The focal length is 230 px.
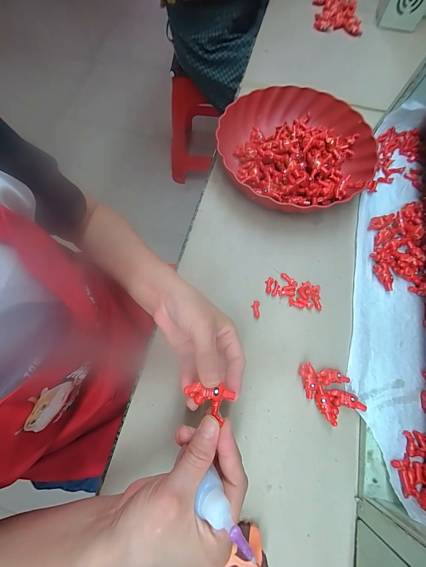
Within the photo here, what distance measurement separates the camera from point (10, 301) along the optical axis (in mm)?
173

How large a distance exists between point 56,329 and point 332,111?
513mm

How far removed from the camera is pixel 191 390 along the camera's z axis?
19.5 centimetres

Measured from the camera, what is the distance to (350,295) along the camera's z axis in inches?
12.94

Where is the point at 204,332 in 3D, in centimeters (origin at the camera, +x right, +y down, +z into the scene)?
(-0.8, 4.6, 21.3)

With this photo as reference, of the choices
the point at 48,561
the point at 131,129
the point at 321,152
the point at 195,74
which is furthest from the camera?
the point at 131,129

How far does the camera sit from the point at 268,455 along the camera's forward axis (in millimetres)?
263

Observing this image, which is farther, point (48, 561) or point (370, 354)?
point (370, 354)

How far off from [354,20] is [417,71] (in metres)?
0.327

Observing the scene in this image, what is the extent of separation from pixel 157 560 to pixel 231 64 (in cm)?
103.0

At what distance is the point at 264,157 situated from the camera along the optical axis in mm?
341

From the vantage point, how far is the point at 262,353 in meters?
0.298

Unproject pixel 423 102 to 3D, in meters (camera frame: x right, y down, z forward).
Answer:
(0.326, -0.282, 0.357)

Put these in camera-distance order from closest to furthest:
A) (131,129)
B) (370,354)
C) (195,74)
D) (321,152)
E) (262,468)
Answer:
1. (262,468)
2. (370,354)
3. (321,152)
4. (195,74)
5. (131,129)

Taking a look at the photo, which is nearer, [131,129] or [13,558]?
[13,558]

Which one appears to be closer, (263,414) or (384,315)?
(263,414)

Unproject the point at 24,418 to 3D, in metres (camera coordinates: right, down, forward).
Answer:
(-0.160, 0.115, 0.196)

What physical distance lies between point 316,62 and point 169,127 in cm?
109.1

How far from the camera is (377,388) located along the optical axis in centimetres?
27.4

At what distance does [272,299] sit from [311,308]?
0.178 ft

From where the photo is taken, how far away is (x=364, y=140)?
14.51 inches

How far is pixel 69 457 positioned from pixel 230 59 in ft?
3.453

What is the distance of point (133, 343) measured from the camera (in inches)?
14.66
